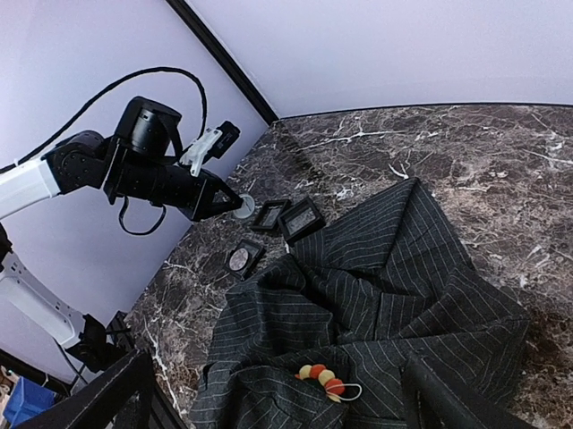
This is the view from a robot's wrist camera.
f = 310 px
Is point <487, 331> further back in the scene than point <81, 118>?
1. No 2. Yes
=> 1. No
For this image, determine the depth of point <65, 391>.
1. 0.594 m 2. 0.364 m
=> 1. 0.594 m
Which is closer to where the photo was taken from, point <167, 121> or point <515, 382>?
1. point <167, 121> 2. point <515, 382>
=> 2. point <515, 382>
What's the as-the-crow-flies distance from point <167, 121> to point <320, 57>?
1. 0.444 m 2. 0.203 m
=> 1. 0.444 m
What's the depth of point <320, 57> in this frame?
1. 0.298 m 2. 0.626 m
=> 2. 0.626 m
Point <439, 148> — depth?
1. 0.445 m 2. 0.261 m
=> 1. 0.445 m
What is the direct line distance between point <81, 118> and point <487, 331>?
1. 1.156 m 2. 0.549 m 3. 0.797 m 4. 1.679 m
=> 3. 0.797 m
